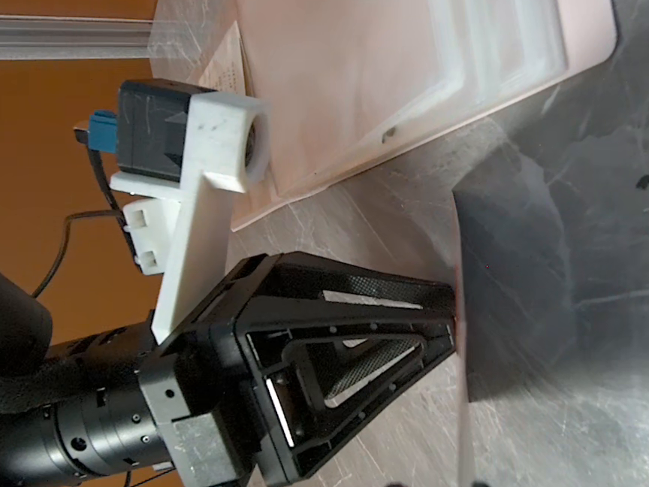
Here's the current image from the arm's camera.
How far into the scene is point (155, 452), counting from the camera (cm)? 22.5cm
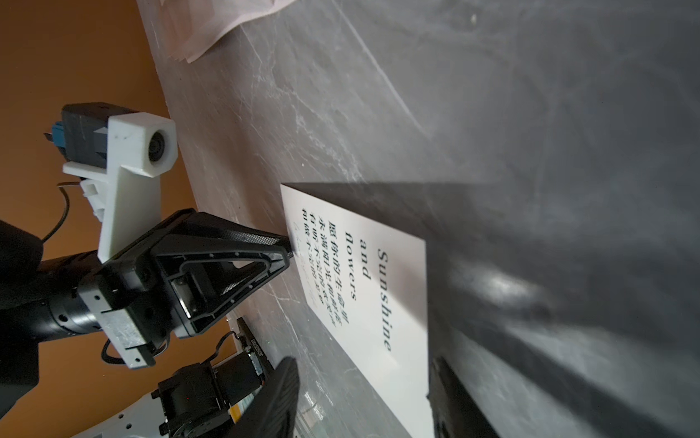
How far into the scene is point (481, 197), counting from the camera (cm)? 8.2cm
